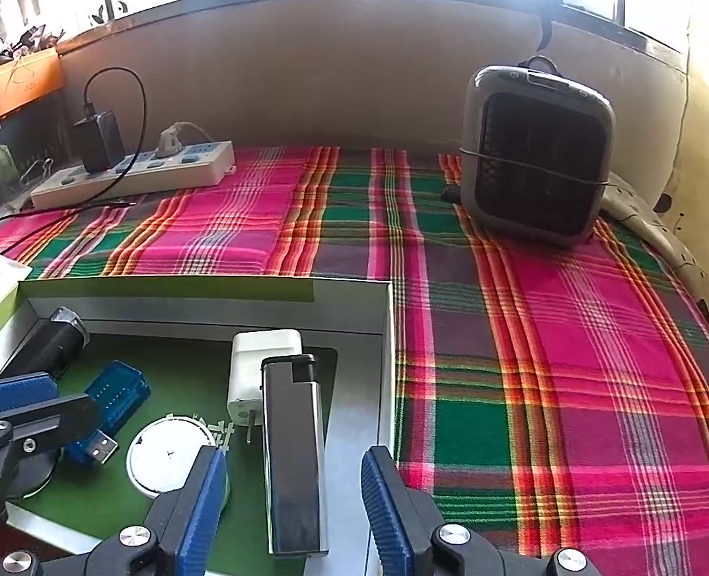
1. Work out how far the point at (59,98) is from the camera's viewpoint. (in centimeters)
Approx. 49.4 centimeters
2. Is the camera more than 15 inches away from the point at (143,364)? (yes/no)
No
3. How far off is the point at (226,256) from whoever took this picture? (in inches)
Approx. 10.8 inches
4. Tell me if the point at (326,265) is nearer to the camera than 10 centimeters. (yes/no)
No
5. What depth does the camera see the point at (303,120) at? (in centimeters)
Approx. 50.5 centimeters
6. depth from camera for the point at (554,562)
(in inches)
Approx. 2.5 inches
